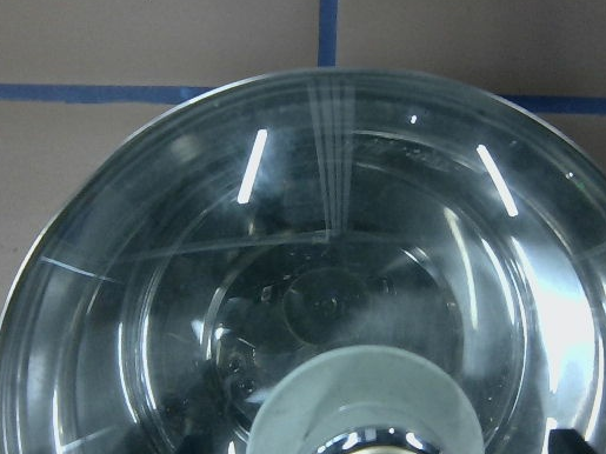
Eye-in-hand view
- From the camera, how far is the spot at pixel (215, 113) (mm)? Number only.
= 186
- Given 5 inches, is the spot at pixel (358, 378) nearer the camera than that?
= no
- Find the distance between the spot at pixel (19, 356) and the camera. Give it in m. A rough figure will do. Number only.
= 0.18
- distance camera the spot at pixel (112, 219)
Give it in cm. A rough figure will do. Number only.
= 19
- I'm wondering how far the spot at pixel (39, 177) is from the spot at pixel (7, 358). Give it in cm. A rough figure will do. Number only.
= 16
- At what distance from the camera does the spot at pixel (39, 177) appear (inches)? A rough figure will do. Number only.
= 12
